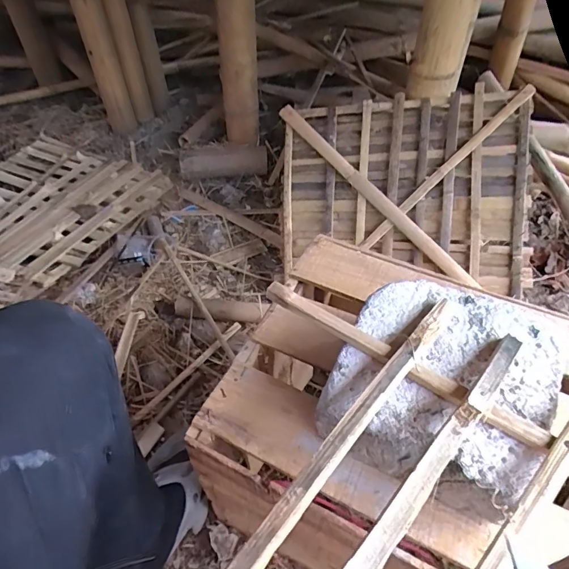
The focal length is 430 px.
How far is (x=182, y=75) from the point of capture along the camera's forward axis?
1.69m

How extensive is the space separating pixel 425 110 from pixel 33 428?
0.93 meters

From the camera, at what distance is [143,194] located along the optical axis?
50.22 inches

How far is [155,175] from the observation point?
136.7 centimetres

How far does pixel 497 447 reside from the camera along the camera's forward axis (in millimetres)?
356

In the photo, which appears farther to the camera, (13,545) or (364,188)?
(364,188)

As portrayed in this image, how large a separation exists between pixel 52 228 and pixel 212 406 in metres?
0.83

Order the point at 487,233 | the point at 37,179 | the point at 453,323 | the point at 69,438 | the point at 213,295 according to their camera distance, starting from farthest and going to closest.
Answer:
the point at 37,179
the point at 213,295
the point at 487,233
the point at 453,323
the point at 69,438

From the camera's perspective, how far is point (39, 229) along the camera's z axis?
42.36 inches

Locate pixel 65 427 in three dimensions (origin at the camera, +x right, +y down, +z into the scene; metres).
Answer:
(-0.170, 0.111, 0.334)

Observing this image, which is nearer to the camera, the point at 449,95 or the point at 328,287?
the point at 328,287

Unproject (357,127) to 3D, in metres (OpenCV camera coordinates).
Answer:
(0.167, -0.357, 0.977)

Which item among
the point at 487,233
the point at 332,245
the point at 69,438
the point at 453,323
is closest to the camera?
the point at 69,438

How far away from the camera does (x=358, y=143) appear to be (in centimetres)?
97.2

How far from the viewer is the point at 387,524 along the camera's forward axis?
282 millimetres

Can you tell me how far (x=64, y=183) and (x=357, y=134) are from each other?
2.804ft

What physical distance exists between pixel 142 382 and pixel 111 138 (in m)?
0.97

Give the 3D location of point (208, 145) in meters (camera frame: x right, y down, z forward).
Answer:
(-0.227, -0.413, 1.282)

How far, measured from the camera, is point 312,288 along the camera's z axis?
632 millimetres

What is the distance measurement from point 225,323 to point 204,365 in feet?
0.41

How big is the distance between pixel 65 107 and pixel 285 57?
0.80 meters

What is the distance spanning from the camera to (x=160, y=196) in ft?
4.25

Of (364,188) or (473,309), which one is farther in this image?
(364,188)
